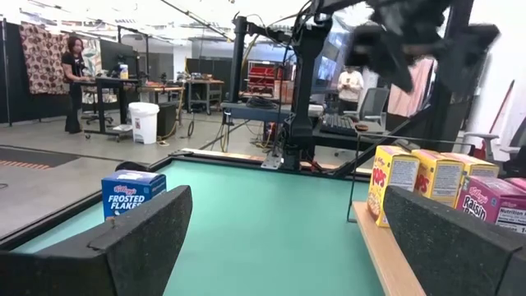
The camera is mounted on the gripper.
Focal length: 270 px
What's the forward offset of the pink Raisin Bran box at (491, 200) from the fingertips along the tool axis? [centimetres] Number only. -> 15.0
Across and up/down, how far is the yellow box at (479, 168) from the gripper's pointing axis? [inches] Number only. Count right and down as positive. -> [+11.9, +3.9]
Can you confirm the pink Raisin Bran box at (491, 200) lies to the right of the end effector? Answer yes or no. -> Yes
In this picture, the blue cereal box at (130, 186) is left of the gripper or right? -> left
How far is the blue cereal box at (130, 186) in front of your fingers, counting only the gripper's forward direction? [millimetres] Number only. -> 221
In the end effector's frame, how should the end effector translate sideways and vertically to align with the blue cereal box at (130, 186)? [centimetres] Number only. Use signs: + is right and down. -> [-19.3, +11.1]
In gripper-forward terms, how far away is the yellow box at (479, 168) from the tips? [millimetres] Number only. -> 258
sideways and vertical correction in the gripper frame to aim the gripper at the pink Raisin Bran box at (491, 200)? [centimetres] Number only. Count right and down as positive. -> [+23.1, +9.0]
